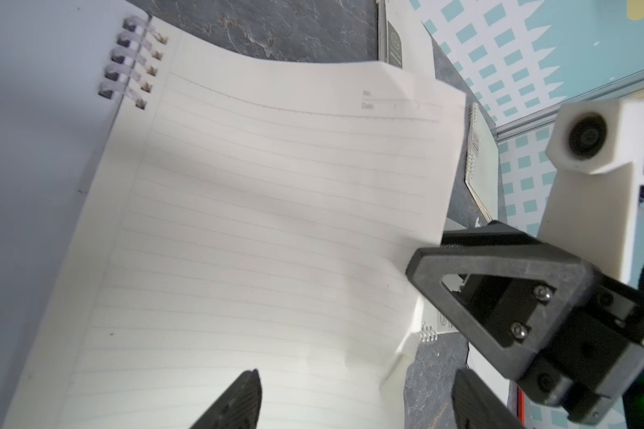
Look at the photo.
Does the TCP fall short of the lined page after 7 centimetres along its heading? Yes or no? -> yes
Lateral shift needed to align the end effector with the lined page? Use centimetres. Use a full sentence. -> The TCP must translate sideways to align with the lined page, by 5.9 centimetres to the left.
